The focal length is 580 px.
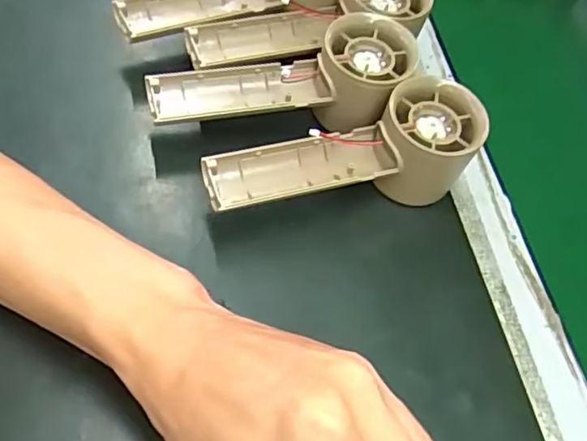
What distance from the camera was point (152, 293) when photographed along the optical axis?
234mm

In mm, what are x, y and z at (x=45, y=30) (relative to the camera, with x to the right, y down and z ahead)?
(-194, -149, 458)

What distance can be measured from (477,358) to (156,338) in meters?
0.178

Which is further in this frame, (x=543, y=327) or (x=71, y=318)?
(x=543, y=327)

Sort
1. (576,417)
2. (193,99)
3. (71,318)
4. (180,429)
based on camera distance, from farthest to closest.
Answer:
(193,99)
(576,417)
(71,318)
(180,429)

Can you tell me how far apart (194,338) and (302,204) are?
6.01 inches

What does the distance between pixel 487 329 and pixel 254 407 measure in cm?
18.0

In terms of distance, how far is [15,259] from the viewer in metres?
0.232

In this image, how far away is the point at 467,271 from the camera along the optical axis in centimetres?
33.9

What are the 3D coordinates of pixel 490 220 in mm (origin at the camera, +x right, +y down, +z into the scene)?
(123, 0, 362)

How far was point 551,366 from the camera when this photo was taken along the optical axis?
31.9 cm

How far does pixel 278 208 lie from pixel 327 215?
0.097 feet

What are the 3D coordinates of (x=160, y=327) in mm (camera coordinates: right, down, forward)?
(-50, 41, 221)

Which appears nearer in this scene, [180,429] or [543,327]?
[180,429]

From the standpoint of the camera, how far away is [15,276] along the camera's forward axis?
23.4 centimetres

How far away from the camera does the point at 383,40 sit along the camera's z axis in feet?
1.156

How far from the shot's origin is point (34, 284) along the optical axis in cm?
22.9

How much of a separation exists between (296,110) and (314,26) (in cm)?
6.7

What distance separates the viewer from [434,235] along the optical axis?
348mm

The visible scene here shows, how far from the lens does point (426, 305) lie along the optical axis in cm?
31.8

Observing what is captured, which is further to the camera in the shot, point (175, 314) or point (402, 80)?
point (402, 80)

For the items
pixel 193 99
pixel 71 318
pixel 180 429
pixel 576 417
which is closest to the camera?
pixel 180 429

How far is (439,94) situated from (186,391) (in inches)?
8.79
